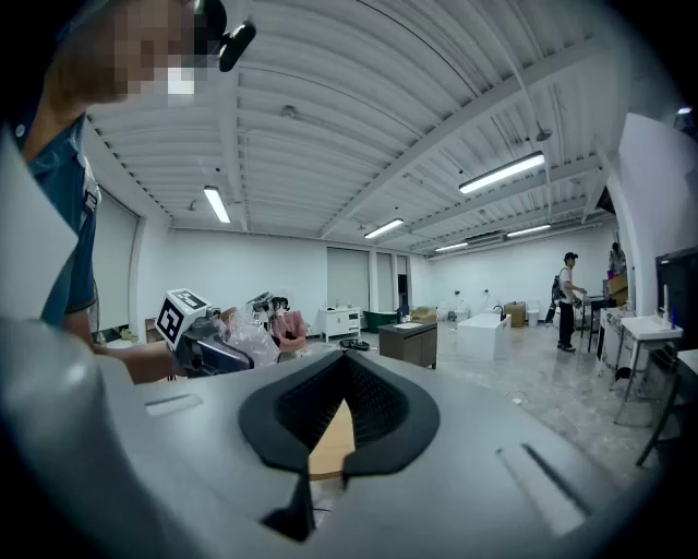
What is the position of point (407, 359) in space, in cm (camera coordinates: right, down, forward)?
(76.2, 108.4, 189.2)

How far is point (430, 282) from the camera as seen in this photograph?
6.133 meters

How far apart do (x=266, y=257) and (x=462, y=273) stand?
6655 mm

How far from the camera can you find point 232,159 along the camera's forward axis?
4.823ft

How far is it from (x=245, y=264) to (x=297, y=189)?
2348 mm

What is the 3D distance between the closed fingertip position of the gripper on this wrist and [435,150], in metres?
2.106

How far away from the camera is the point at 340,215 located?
129.73 inches

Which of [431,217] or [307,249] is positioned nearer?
[431,217]

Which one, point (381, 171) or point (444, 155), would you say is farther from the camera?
point (381, 171)

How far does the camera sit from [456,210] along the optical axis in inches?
116.03

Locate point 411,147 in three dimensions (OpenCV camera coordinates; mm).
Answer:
(750, -1479, 1573)

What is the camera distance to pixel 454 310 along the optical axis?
5.735m

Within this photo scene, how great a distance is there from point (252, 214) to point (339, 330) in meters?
3.478

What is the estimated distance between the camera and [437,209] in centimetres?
314.6

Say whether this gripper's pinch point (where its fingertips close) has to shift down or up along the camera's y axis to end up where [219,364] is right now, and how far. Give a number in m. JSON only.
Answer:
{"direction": "down", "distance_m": 0.071}

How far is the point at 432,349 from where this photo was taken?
2165mm

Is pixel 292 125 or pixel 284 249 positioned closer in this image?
pixel 292 125

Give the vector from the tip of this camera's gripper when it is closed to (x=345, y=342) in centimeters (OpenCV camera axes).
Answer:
(-4.7, 153.3, 358.6)

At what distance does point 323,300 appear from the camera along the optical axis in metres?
4.515

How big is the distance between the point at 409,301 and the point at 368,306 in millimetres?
1572

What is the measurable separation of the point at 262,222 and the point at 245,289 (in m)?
1.680

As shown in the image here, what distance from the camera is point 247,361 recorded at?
187mm

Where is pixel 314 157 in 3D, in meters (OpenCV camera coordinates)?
(-0.418, -1.490, 1.824)

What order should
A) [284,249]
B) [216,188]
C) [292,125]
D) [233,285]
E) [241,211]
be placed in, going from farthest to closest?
[284,249] → [233,285] → [241,211] → [216,188] → [292,125]

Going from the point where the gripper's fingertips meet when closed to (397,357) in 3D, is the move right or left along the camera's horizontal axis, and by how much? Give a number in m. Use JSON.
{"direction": "right", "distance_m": 0.653}

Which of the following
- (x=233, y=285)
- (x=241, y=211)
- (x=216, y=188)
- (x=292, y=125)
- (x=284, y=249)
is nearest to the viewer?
(x=292, y=125)

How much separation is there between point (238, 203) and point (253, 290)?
2096 mm
